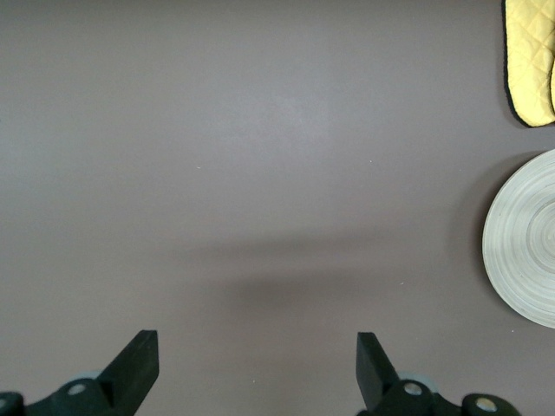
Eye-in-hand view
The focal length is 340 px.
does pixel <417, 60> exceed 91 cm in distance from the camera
No.
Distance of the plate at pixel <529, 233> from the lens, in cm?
About 53.3 cm from the camera.
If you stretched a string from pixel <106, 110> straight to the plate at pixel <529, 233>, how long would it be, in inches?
I get 27.9 in.
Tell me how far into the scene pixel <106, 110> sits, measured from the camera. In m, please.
Looks like 0.540 m.
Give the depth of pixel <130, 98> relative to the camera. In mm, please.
Approximately 537 mm.
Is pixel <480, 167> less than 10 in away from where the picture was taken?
No.
